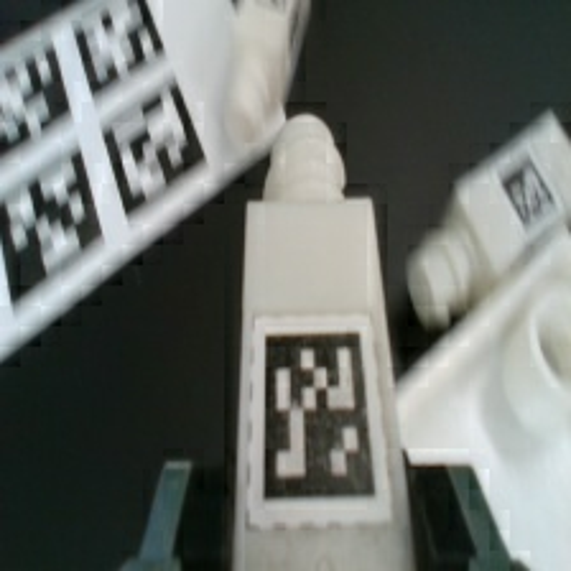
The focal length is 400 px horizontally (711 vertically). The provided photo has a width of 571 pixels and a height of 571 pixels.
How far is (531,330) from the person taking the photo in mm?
178

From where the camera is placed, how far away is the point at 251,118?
0.220 m

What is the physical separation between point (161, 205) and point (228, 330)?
58mm

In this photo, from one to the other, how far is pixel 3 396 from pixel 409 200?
0.212 metres

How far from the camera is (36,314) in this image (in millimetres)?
204

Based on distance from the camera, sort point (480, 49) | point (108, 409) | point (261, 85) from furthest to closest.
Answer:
point (480, 49) → point (261, 85) → point (108, 409)

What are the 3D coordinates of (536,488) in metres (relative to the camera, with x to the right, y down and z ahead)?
(0.111, 0.053, 0.182)

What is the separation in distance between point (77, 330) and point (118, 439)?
1.61 inches

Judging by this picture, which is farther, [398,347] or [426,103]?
[426,103]

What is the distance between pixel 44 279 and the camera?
0.686 feet

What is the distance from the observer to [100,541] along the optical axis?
17.5 centimetres

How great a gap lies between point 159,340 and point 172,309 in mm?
11

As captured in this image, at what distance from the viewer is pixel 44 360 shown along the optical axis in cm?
19.7

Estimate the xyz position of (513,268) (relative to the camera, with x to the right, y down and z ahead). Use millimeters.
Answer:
(104, -3, 187)

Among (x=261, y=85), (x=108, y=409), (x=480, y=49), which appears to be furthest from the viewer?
(x=480, y=49)

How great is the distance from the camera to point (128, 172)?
0.748 ft

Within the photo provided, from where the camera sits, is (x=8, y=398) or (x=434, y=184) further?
(x=434, y=184)

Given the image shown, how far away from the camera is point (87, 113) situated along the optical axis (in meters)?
0.239

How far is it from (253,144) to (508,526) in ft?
0.544

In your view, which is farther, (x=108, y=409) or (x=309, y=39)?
(x=309, y=39)

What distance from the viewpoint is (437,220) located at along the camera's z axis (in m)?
0.219

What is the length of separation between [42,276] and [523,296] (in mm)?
239

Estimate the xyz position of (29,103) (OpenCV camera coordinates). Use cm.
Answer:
(-15.5, -6.0, 24.0)
